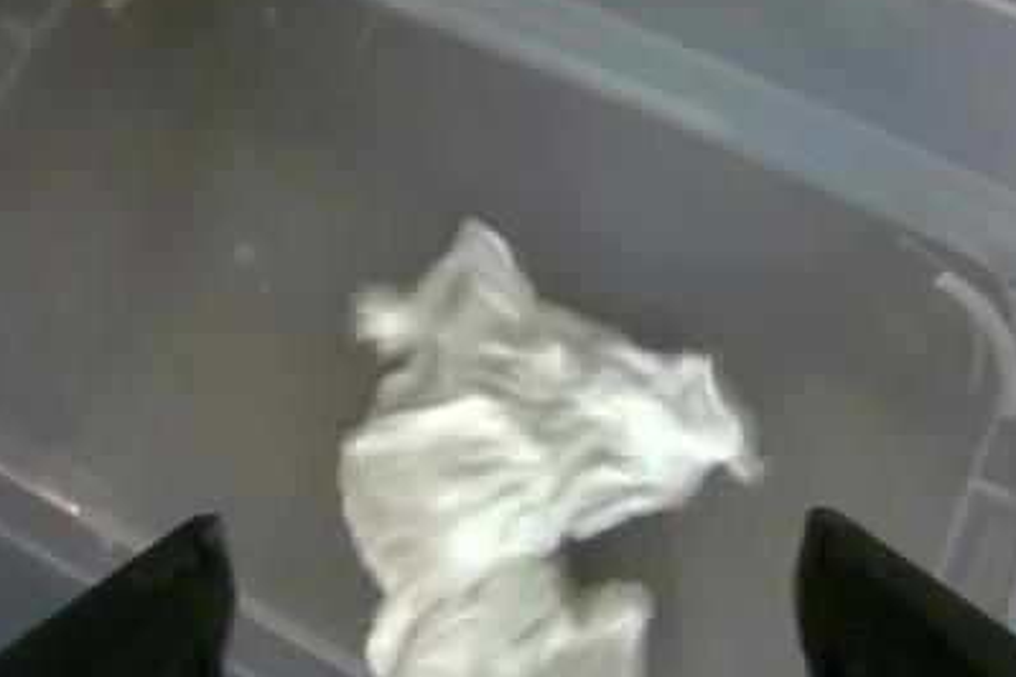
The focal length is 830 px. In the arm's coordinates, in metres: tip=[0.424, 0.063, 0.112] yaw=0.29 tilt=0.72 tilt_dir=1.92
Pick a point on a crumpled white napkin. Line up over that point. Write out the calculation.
Crumpled white napkin: at (533, 451)
Spot straight below the gripper: (535, 523)
Error right in the image ≈ -0.001 m
Error up in the image ≈ 0.015 m
Image right, in the arm's axes = (cos(yaw), sin(yaw)) = (cos(0.29), sin(0.29)) = (0.958, 0.286)
Image up, in the arm's axes = (-sin(yaw), cos(yaw)) = (-0.286, 0.958)
Move = error right × image right + error up × image up = -0.001 × (0.958, 0.286) + 0.015 × (-0.286, 0.958) = (-0.005, 0.014) m
Target = tip + move = (0.424, 0.063) + (-0.005, 0.014) = (0.419, 0.077) m
Length of the move = √((-0.005)² + 0.014²) = 0.015 m
Already lined up (within 0.02 m)? 0.015 < 0.02, so yes
